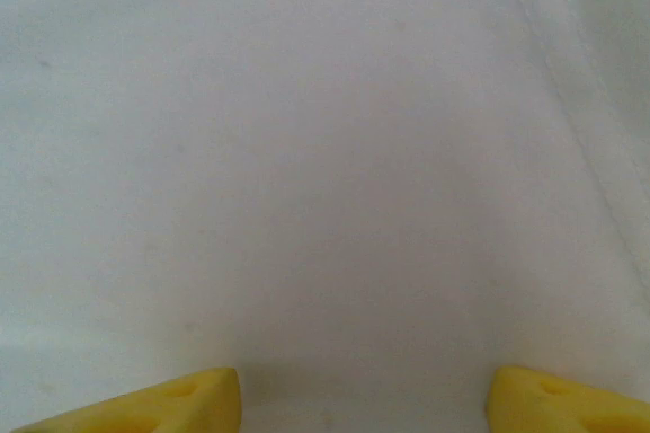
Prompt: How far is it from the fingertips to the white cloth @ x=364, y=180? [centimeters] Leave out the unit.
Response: 4.4

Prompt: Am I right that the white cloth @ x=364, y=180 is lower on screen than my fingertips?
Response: no

